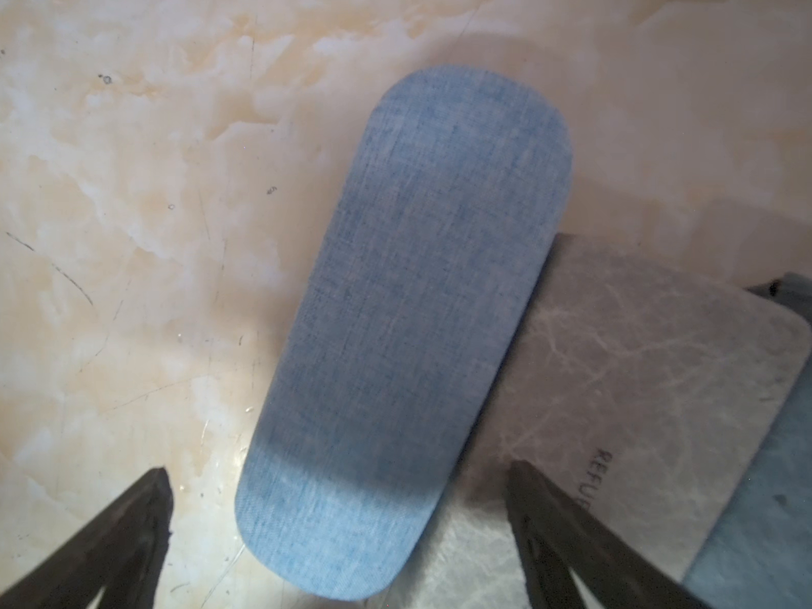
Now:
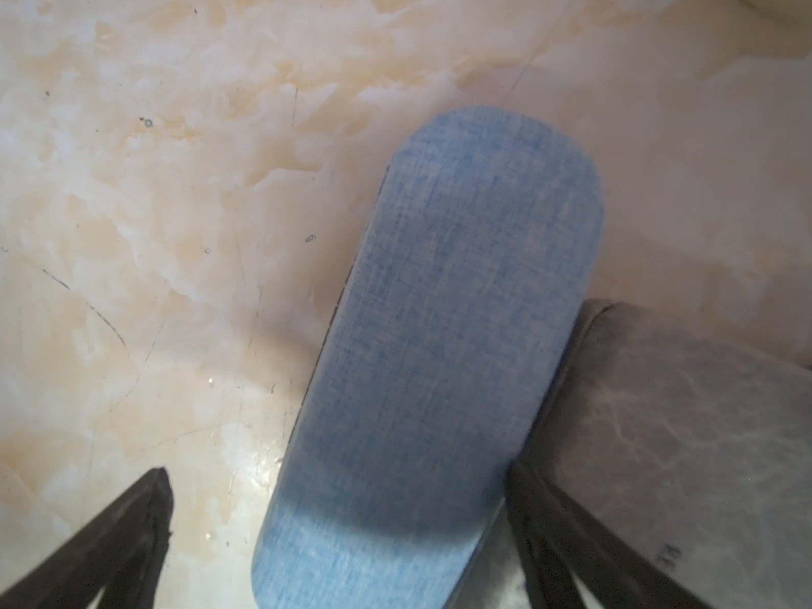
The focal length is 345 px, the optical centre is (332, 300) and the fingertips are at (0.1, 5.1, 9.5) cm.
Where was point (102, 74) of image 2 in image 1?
[58, 30]
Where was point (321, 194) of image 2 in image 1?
[281, 146]
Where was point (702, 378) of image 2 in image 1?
[626, 292]
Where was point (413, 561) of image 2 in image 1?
[376, 497]
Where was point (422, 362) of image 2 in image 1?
[383, 299]
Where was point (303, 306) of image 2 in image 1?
[267, 257]
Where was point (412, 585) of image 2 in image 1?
[376, 520]
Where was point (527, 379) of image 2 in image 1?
[487, 321]
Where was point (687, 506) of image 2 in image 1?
[616, 412]
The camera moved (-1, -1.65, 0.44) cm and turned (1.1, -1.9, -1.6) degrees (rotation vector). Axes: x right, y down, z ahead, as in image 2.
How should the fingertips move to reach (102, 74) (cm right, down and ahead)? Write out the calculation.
Same point in image 1: (58, 30)
Lens distortion: small
Corrected for the turn = (58, 30) rotated by (-1.1, 1.9, 1.6) degrees = (87, 40)
Disparity in y = 40 − 74 = -34 px
Pixels from centre = 40 − 300 = -260 px
Depth = (focal length × move down − pixels from centre × move ahead) ÷ disparity = (345 × (-1.65) − (-260) × 0.44) ÷ (-34) = (-569.25 − (-114.4)) ÷ (-34) = -454.85 ÷ (-34) = 13.4 cm
Right of the camera ≈ -9.0 cm
Down from the camera ≈ -8.2 cm
From the fingertips = (right, down, depth) − fingertips = (-9.0, -8.2, 13.4) − (0.1, 5.1, 9.5) = (-9.1, -13.3, 3.9) cm
If I closed now, would that point be between the fingertips? no
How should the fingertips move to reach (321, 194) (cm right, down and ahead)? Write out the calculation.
Same point in image 1: (281, 146)
Lens distortion: small
Corrected for the turn = (281, 146) rotated by (-1.1, 1.9, 1.6) degrees = (297, 153)
Disparity in y = 153 − 194 = -41 px
Pixels from centre = 153 − 300 = -147 px
Depth = (focal length × move down − pixels from centre × move ahead) ÷ disparity = (345 × (-1.65) − (-147) × 0.44) ÷ (-41) = (-569.25 − (-64.68)) ÷ (-41) = -504.57 ÷ (-41) = 12.3 cm
Right of the camera ≈ -0.4 cm
Down from the camera ≈ -3.5 cm
From the fingertips = (right, down, depth) − fingertips = (-0.4, -3.5, 12.3) − (0.1, 5.1, 9.5) = (-0.5, -8.6, 2.8) cm
If I closed now, would that point be between the fingertips? no
